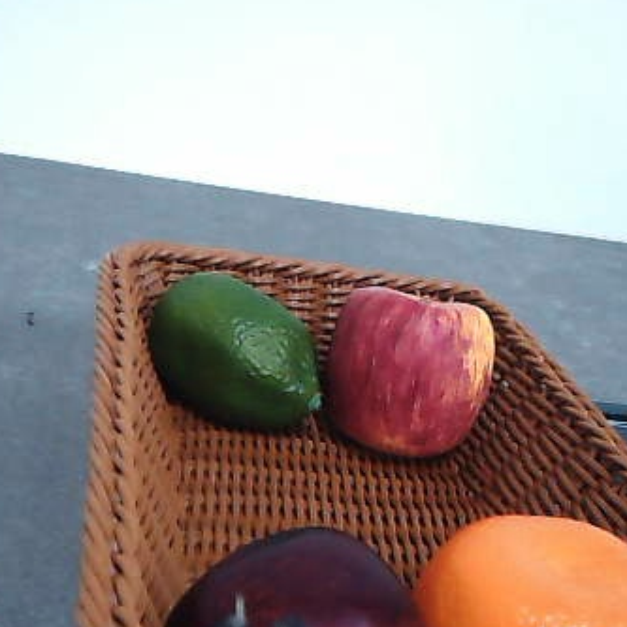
the basket distance to camera = 21.6 centimeters
estimated width of the green fruit = 5.8 centimeters
width across the apple = 6.8 centimeters
the green fruit span = 8.3 centimeters
the apple distance from lens = 34.0 centimeters
